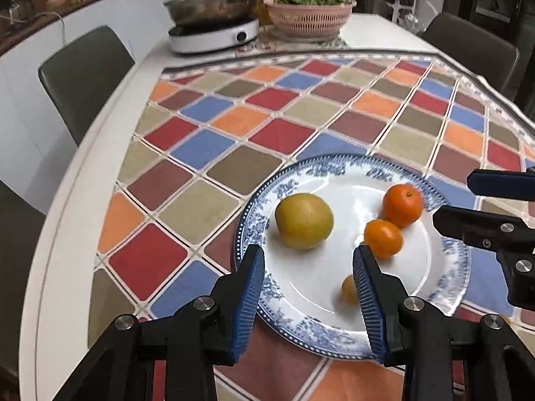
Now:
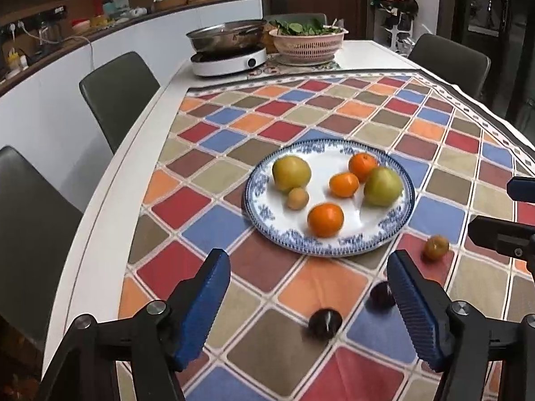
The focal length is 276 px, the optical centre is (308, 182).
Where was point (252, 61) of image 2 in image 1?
[242, 34]
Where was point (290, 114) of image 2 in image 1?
[292, 108]
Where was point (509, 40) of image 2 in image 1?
[521, 28]
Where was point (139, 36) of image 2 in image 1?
[118, 7]
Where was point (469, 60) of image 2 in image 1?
[495, 50]
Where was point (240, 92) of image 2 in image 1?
[226, 75]
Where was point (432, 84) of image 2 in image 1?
[456, 74]
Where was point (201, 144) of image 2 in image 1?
[174, 153]
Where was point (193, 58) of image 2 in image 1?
[172, 32]
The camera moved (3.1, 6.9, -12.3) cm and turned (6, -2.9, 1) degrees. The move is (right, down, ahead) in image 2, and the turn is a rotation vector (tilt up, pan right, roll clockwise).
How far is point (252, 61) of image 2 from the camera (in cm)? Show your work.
Same point in image 1: (242, 34)
Lens distortion: too large to triangulate
Depth by eye ≈ 74.4 cm
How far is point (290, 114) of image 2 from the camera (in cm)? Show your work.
Same point in image 1: (292, 108)
Lens distortion: small
Corrected for the turn = (292, 108) rotated by (-6, 2.9, -1) degrees = (305, 139)
Disparity in y = 139 - 114 = 25 px
Pixels from centre = 139 - 182 = -43 px
Depth = (focal length * move down - pixels from centre * move ahead) / disparity = (276 * 6.9 - (-43) * (-12.3)) / 25 = (1904.4 - 528.9) / 25 = 1375.5 / 25 = 55.0 cm
